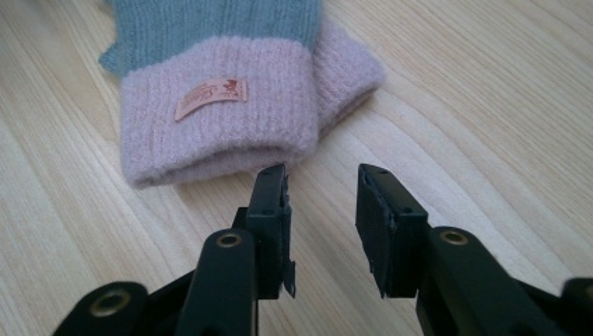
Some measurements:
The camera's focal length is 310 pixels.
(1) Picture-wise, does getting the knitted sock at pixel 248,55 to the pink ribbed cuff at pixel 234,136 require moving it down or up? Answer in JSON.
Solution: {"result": "down"}
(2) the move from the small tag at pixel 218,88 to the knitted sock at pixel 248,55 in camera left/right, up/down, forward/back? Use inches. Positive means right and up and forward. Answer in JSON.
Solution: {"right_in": 0.4, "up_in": 0.7, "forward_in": 0.4}
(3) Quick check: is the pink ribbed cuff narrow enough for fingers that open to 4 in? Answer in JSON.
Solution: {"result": true}
